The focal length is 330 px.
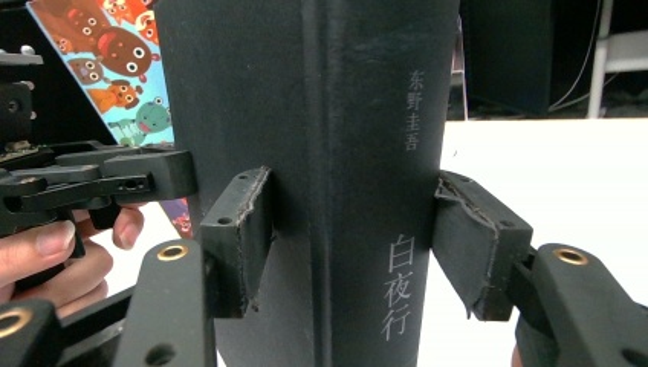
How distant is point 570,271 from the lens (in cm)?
6.2

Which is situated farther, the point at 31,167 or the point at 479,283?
the point at 31,167

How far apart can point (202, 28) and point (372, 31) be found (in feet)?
0.25

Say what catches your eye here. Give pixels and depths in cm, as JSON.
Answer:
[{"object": "book", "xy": [359, 115], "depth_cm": 7.3}]

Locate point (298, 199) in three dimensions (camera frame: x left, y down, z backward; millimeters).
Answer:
(6, 4, -85)

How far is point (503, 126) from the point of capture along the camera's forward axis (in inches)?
15.80

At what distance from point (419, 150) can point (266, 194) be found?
0.135ft

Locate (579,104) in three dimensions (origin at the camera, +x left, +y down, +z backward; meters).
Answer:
(-1.303, -0.398, -1.672)

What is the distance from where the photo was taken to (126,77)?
0.32m

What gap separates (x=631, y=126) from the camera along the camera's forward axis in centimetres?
32.9

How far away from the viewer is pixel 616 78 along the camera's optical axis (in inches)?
65.78

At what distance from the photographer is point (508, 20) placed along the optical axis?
1459 mm

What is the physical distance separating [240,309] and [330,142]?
4.2 centimetres

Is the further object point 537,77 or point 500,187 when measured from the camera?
point 537,77

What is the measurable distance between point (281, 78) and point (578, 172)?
315 millimetres

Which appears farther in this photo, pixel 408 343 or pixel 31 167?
pixel 31 167

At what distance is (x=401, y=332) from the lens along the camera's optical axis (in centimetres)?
9.8

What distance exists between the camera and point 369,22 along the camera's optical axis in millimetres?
67
